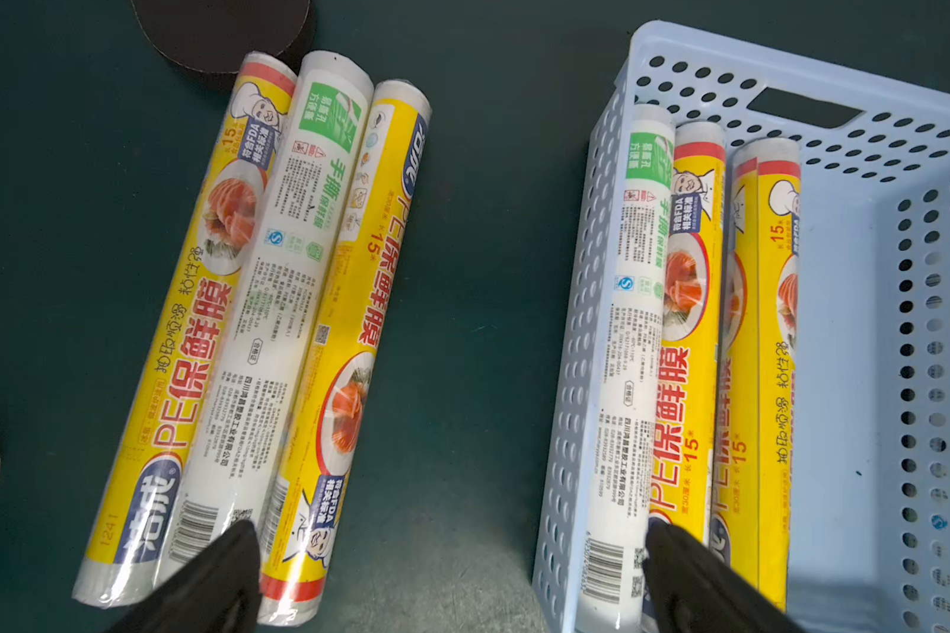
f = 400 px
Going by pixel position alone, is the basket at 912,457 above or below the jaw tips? above
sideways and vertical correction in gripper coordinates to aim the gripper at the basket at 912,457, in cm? right 30.1, down 10.5
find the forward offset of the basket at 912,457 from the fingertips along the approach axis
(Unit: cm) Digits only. 13.5
